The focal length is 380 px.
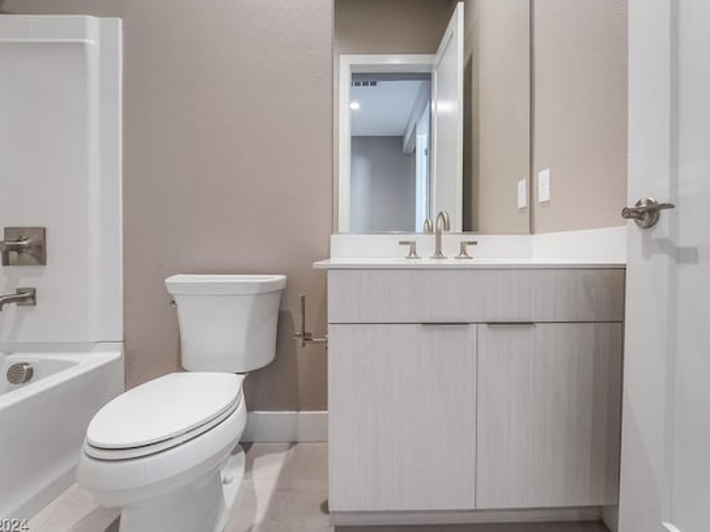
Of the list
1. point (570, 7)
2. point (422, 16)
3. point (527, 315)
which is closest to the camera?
point (527, 315)

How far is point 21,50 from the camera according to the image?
62.9 inches

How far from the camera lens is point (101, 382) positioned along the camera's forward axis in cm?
155

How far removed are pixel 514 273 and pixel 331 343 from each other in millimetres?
521

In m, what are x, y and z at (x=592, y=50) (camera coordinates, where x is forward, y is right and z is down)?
(1.12, 0.73, -0.66)

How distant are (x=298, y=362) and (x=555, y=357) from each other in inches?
40.7

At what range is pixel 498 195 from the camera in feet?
5.11

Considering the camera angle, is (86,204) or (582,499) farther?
(86,204)

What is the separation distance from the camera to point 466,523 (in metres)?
1.11

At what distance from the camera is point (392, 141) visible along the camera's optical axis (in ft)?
5.09

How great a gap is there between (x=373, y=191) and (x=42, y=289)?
142cm

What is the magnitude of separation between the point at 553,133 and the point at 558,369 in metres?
0.85

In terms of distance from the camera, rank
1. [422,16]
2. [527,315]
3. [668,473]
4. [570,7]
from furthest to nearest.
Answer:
1. [422,16]
2. [570,7]
3. [527,315]
4. [668,473]

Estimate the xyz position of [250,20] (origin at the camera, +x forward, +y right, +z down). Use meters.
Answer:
(1.59, -0.43, -1.02)

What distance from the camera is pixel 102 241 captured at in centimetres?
164

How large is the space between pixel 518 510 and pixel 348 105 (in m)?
1.54

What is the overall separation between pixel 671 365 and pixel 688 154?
1.28 ft

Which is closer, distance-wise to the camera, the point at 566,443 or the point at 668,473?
the point at 668,473

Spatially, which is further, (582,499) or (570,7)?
(570,7)

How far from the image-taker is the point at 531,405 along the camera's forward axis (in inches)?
39.0

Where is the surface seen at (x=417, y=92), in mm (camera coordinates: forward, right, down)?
(1570, 265, -729)

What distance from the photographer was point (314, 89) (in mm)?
1590

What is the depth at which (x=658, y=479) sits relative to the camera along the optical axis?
726 mm
